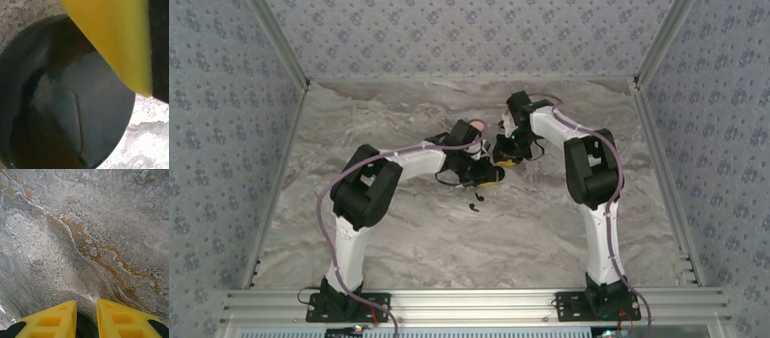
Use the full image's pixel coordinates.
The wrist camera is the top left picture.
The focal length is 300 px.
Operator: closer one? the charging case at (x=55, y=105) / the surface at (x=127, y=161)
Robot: the charging case at (x=55, y=105)
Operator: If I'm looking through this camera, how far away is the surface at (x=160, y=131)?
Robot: around 153 millimeters
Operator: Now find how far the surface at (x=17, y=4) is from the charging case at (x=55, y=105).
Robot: around 30 millimeters
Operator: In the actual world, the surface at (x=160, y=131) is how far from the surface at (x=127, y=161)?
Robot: around 27 millimeters
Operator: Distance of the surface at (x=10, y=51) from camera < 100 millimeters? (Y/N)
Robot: Y
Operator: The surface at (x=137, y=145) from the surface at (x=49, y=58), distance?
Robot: around 87 millimeters
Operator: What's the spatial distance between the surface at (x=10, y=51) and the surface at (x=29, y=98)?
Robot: around 12 millimeters
